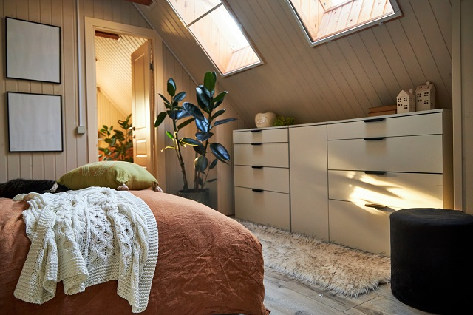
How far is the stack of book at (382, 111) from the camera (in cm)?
240.9
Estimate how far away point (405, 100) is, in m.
2.238
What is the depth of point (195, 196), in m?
3.348
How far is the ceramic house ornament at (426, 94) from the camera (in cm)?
219.3
